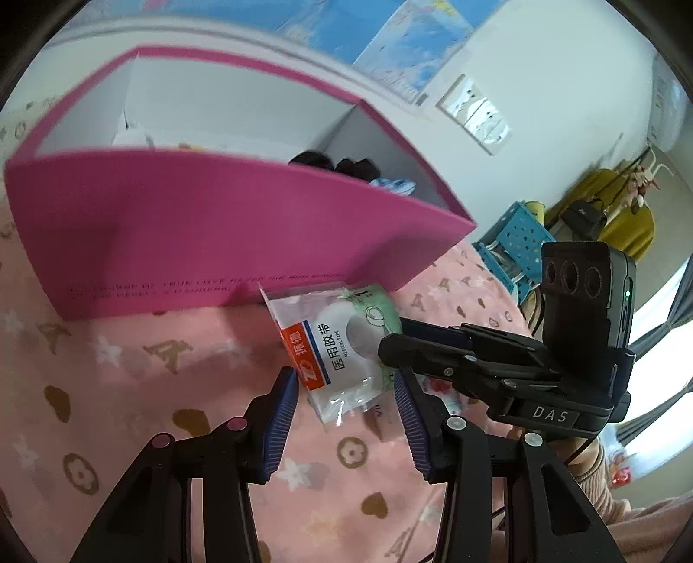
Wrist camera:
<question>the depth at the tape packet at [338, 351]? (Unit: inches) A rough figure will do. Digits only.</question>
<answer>6</answer>
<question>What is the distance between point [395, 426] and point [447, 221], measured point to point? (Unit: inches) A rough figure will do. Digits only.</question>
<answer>6</answer>
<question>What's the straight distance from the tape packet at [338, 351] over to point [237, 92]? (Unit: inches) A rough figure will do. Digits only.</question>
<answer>12</answer>
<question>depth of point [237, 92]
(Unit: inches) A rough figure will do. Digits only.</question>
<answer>8</answer>
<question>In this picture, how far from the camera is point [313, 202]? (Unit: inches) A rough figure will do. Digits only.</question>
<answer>4</answer>
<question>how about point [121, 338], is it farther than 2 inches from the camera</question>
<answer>Yes</answer>
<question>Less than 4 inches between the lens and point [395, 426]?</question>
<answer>No</answer>
